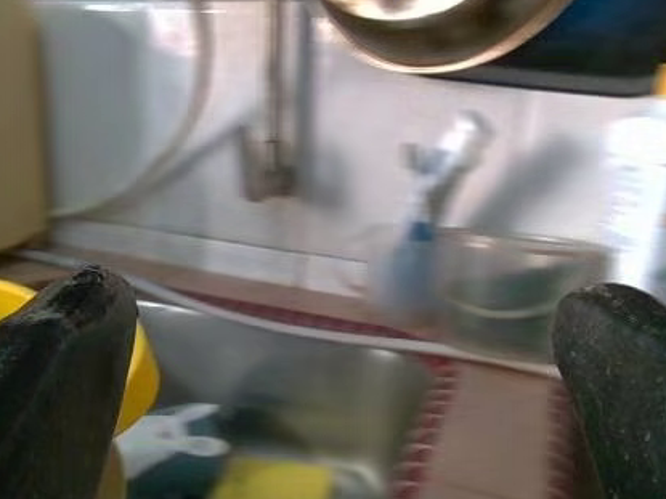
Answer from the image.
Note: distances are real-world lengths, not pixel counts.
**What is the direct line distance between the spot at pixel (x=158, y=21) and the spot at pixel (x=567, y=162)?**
0.420 m

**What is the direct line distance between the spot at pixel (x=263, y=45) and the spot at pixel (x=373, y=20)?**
0.135 m

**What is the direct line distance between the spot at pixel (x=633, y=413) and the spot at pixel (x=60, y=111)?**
0.739 m

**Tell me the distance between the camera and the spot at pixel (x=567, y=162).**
0.564 m

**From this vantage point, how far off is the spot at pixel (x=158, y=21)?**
0.654 m

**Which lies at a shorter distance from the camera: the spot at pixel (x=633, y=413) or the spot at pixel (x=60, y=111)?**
the spot at pixel (x=633, y=413)

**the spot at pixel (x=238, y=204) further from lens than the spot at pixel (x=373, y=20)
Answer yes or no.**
yes

